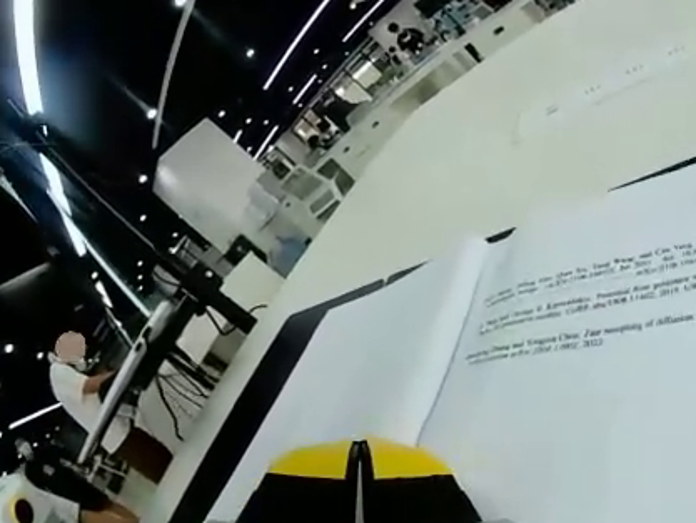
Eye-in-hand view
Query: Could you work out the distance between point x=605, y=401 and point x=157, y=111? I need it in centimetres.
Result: 450.9
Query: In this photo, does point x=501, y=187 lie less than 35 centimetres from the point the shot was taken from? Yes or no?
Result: Yes
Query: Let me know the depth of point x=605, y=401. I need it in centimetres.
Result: 7.1
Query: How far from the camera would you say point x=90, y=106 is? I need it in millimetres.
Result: 2591
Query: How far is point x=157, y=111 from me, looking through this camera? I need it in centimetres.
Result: 347.5
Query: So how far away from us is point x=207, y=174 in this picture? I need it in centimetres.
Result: 428.7
